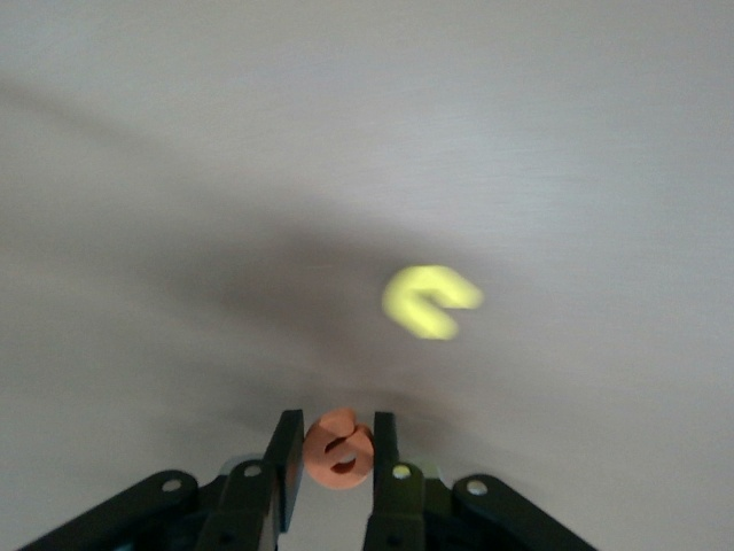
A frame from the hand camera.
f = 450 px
Operator: Given 400 mm, is the point at [265, 280] nearer the camera than that?
Options: Yes | No
Robot: Yes
Operator: Camera distance of the point at [596, 139]?
Options: 42 mm | 83 mm | 164 mm
Robot: 164 mm
Operator: how far away is the point at [117, 532] from the camera in this shot
Options: 196 mm | 94 mm
Robot: 94 mm
Operator: how far between the point at [507, 436] and the point at [217, 437]
Options: 227 mm | 119 mm
Robot: 119 mm
Operator: Camera distance of the point at [171, 246]?
Options: 172 mm | 104 mm | 63 mm
Robot: 172 mm
Operator: Roughly how far is the point at [171, 246] from the point at [265, 280] in the actual scene?
Options: 39 mm | 69 mm
Robot: 39 mm
Operator: Need depth of the point at [217, 437] from the camera.
Options: 105 mm | 317 mm | 182 mm
Robot: 182 mm
Operator: Kindly provide the distance between the point at [637, 160] and the point at [596, 139]. I need it in millimetres.
Robot: 17 mm
